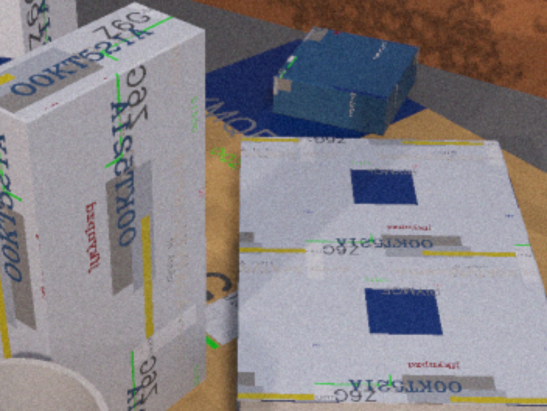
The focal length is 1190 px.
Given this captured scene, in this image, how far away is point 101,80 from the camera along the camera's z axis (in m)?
0.430

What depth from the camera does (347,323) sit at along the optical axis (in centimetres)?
57.0

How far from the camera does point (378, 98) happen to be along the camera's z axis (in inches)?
29.51

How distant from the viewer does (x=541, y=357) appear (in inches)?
21.84

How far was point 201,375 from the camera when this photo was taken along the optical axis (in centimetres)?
56.5

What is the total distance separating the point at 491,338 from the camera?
1.852 feet

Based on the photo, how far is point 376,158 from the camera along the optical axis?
0.694 meters

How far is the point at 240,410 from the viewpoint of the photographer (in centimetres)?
55.3
